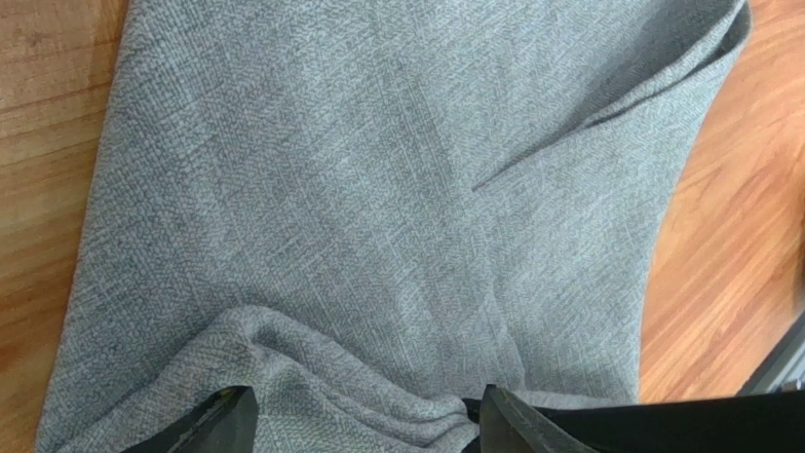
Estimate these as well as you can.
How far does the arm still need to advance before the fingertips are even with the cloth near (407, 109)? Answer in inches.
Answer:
Roughly 2.8 in.
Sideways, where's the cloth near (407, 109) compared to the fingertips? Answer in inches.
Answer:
0.4 in right.
